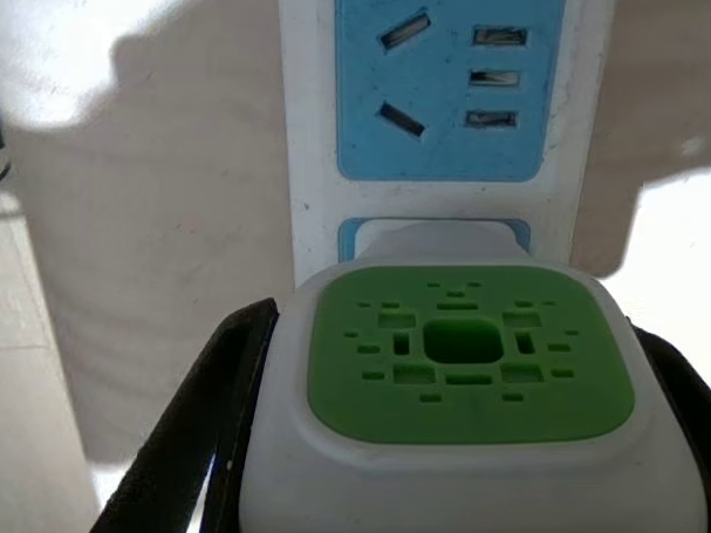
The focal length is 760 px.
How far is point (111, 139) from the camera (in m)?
0.169
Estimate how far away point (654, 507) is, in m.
0.075
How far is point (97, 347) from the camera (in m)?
0.208
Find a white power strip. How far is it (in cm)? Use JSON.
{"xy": [336, 198], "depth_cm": 13.4}
